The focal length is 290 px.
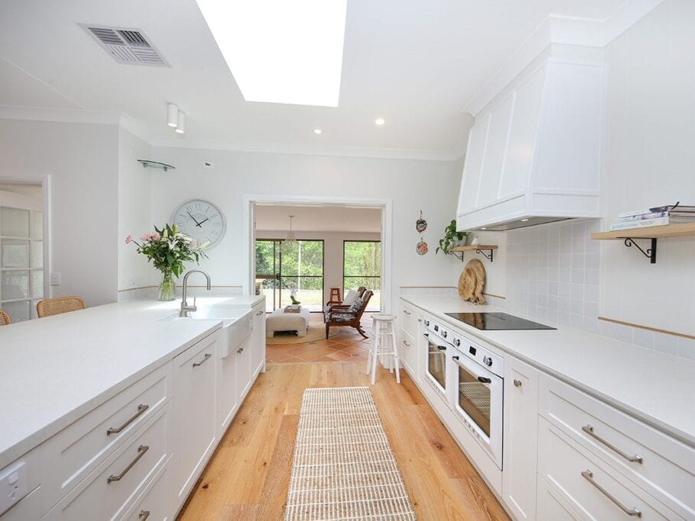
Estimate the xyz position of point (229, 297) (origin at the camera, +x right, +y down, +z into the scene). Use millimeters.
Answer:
(-1203, 375, 3011)

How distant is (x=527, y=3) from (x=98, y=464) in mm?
2505

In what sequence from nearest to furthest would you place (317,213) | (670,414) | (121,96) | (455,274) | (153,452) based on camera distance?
1. (670,414)
2. (153,452)
3. (121,96)
4. (455,274)
5. (317,213)

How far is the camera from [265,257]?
8372 millimetres

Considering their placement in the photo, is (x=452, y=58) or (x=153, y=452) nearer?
(x=153, y=452)

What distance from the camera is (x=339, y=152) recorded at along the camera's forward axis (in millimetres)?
3199

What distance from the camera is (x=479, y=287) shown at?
2.78 metres

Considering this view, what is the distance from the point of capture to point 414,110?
2394 millimetres

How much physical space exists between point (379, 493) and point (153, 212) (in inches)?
125

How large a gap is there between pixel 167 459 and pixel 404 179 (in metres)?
3.06

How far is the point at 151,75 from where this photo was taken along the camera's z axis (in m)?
2.04

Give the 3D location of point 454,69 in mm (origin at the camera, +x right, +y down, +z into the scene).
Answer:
(703, -1248, 1883)

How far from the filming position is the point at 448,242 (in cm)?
317

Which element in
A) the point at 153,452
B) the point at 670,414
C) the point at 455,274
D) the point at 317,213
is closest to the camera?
the point at 670,414

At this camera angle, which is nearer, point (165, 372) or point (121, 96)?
point (165, 372)

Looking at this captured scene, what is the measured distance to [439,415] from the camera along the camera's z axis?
7.24 ft

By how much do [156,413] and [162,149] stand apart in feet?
9.31

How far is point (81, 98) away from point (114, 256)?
127 cm

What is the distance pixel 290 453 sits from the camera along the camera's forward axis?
190cm

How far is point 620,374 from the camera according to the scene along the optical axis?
1.04 metres

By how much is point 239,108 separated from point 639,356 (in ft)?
9.82

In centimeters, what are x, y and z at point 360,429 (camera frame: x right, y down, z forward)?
(10, 124, 213)
